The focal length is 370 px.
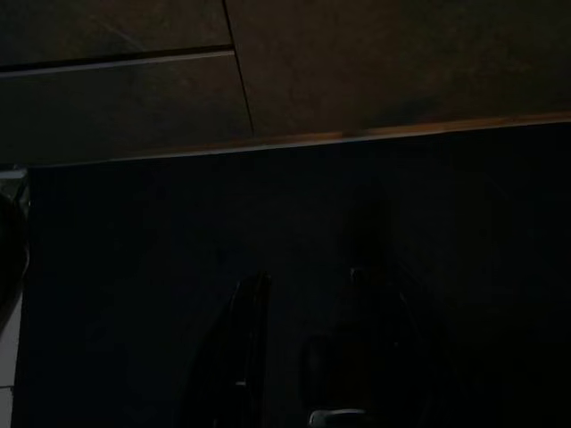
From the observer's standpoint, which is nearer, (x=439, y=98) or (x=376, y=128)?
(x=439, y=98)

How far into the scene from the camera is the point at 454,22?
14.92 inches

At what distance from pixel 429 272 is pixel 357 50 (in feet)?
1.452

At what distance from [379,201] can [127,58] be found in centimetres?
49.8

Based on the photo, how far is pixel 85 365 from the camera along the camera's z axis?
664 millimetres

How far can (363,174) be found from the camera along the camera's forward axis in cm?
72.1

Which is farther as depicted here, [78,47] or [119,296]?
[119,296]

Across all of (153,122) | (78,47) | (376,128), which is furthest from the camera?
(376,128)

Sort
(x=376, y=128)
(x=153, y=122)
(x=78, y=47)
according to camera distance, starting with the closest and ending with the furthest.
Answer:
(x=78, y=47), (x=153, y=122), (x=376, y=128)

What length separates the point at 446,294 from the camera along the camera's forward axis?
0.669 metres

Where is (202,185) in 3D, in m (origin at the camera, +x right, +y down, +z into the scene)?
(-0.176, -0.049, 0.724)

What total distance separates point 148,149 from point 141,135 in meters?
0.072

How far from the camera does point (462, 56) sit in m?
0.440

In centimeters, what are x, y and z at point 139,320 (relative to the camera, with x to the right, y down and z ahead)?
(-28.6, 20.9, 67.7)

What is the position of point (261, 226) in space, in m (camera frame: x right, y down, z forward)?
(-0.056, 0.033, 0.705)

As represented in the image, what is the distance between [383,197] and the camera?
71.1 centimetres

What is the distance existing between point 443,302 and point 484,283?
8.6 cm

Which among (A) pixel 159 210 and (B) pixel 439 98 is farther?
(A) pixel 159 210

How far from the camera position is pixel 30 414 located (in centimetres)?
65.0

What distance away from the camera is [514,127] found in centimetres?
73.1

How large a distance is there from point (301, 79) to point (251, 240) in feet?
1.117

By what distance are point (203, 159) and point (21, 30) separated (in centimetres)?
40.7

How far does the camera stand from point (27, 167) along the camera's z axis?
2.324ft
